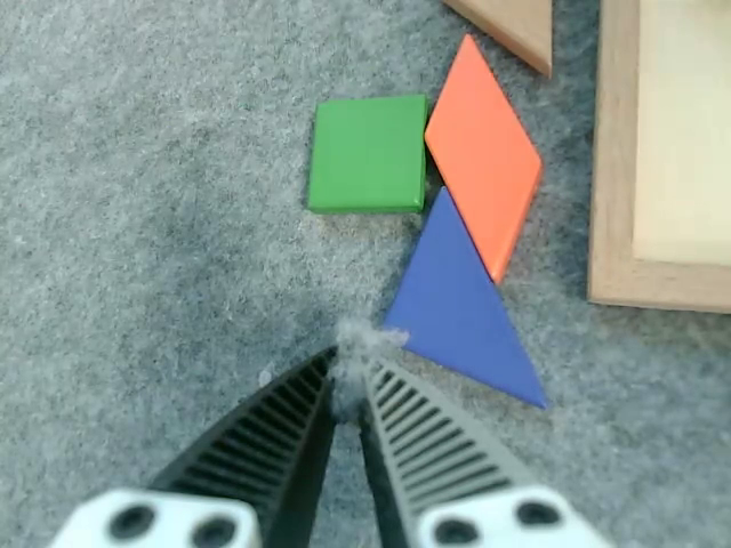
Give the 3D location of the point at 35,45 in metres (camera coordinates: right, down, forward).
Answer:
(-0.152, -0.106, 0.238)

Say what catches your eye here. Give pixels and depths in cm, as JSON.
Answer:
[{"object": "dark blue triangle", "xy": [457, 309], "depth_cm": 13.8}, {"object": "orange parallelogram", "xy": [482, 171], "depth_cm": 14.3}, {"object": "green square", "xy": [368, 154], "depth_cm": 15.6}]

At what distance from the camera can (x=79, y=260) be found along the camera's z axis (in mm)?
202

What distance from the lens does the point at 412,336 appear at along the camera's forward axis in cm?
14.1

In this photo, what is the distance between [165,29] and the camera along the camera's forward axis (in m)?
0.21

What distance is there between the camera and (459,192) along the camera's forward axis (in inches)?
5.67

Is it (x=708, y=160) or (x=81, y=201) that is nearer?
(x=708, y=160)

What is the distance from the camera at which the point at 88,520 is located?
72mm

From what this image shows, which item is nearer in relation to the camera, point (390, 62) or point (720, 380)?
point (720, 380)

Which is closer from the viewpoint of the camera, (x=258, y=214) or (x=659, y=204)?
(x=659, y=204)

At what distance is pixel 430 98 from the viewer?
163 millimetres

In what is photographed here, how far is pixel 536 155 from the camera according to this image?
0.457ft

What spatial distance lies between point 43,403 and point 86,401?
0.02m

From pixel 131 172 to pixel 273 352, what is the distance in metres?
0.10

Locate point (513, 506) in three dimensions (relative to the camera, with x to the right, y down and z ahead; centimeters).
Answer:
(2.2, 3.3, 7.5)

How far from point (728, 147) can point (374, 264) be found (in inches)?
3.82

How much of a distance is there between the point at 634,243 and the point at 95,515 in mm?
131

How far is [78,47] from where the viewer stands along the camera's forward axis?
0.23 meters
